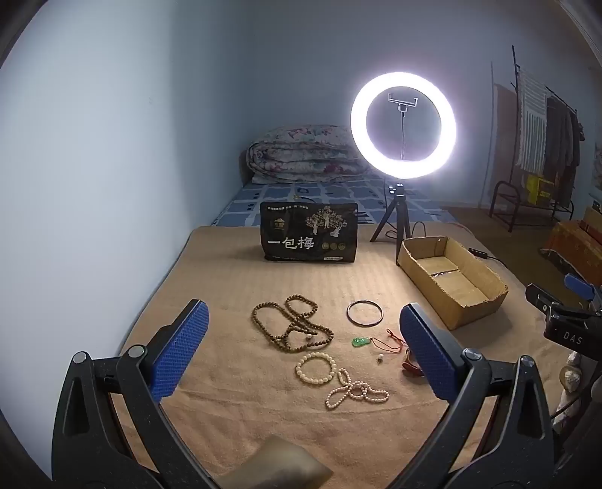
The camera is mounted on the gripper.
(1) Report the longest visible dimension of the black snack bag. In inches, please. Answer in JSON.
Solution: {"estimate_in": 9.3}
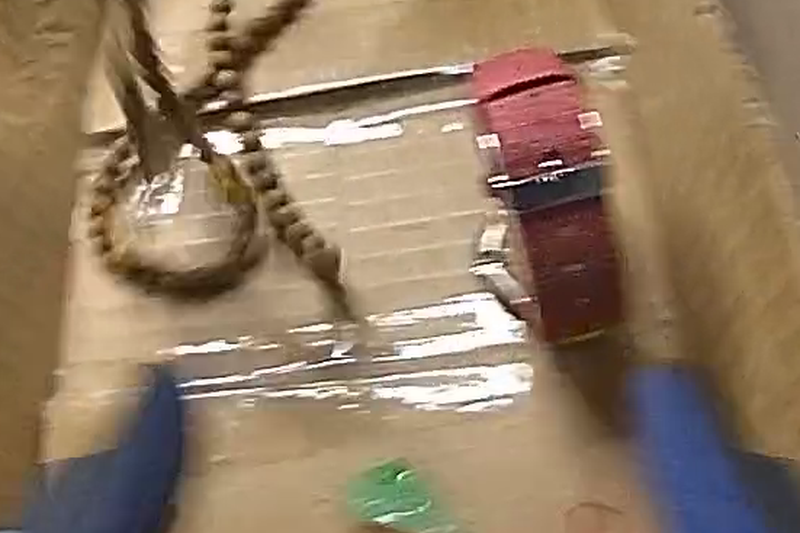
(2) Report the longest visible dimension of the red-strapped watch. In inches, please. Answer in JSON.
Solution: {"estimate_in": 2.3}
